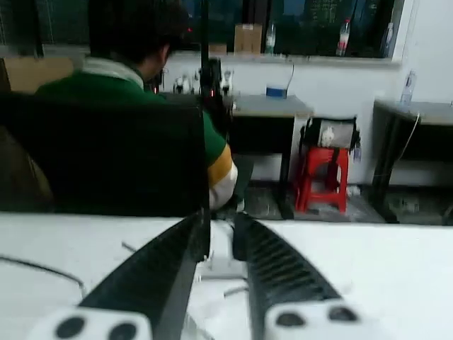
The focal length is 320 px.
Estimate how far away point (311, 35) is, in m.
1.882
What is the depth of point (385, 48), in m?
1.892
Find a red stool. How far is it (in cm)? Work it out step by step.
Pixel: (318, 156)
Edge pixels: (298, 179), (346, 181)
Size in the image = √((346 - 298)² + (181 - 179)²) = 48 px
Real size ≈ 26.7 cm
Distance = focal length × real size / size in the image = 320 × 26.7 / 48 = 178.0 cm
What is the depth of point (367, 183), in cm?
219.1
